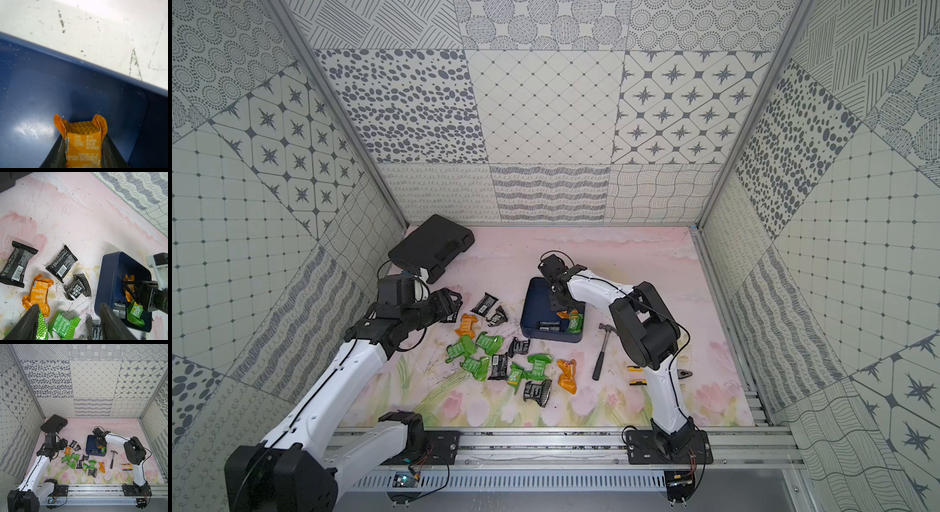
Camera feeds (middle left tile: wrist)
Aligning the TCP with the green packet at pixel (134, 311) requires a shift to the right.
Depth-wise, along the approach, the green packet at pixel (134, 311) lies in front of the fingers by 15.3 cm.
